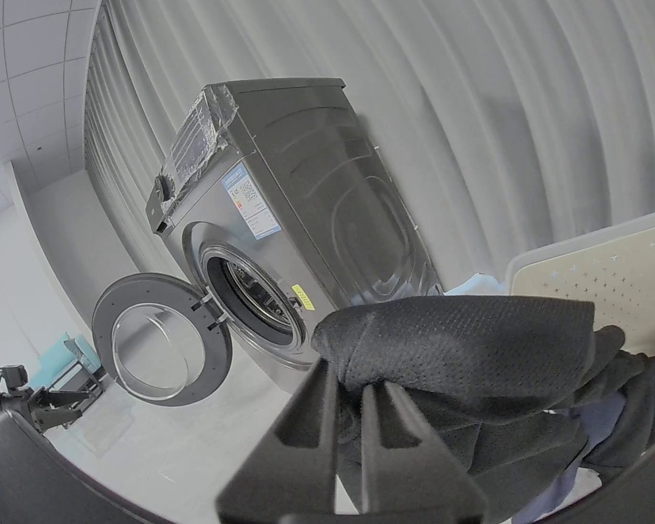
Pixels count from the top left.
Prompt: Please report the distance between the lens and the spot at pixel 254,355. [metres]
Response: 0.819m

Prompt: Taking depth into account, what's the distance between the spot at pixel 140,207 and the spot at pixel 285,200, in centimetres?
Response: 241.0cm

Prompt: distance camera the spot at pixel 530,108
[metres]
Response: 0.425m

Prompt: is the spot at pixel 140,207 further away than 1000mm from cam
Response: yes

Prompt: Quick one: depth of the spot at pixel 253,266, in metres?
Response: 0.472m

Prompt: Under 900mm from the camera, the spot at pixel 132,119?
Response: no

